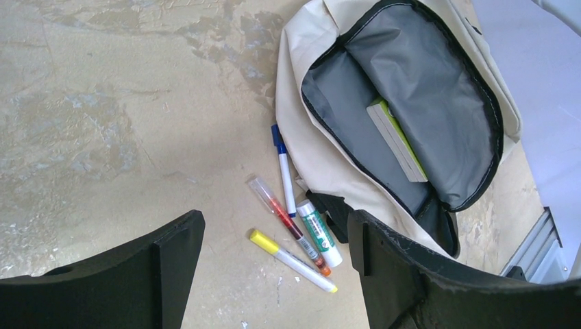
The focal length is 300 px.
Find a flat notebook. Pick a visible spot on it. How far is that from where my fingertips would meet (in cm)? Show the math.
Where the fingertips would meet: pixel (279, 217), depth ≈ 14.8 cm
Flat notebook: pixel (397, 140), depth ≈ 39.3 cm
Forward = object depth - fingertip depth = 39.3 - 14.8 = 24.5 cm
Right of the fingertips ≈ 14.5 cm
Down from the fingertips ≈ -6.0 cm
Total distance = sqrt(forward^2 + right^2 + down^2) = sqrt(24.5^2 + 14.5^2 + (-6.0)^2) = 29.1 cm
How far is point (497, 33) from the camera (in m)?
0.612
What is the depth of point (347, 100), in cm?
37.2
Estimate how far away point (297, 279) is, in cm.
32.5
